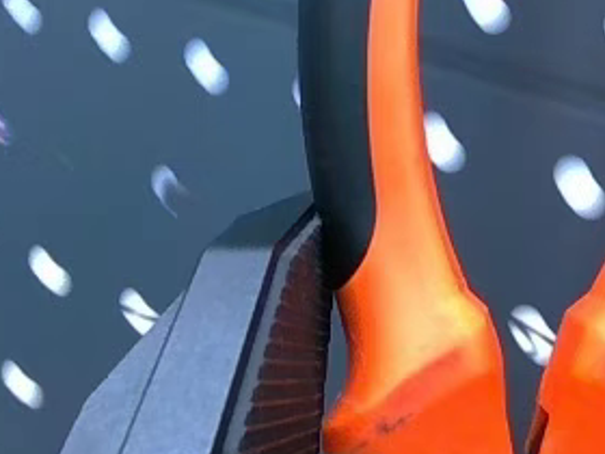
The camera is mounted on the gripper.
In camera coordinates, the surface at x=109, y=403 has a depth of 7 cm.
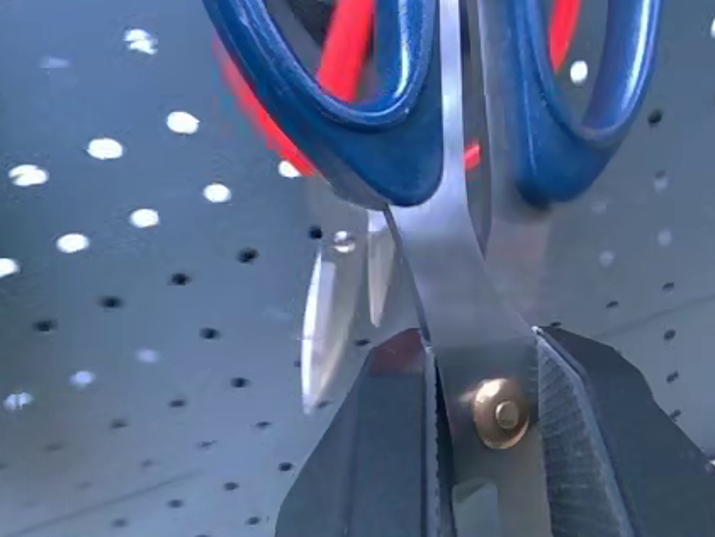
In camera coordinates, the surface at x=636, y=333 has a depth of 26 cm.
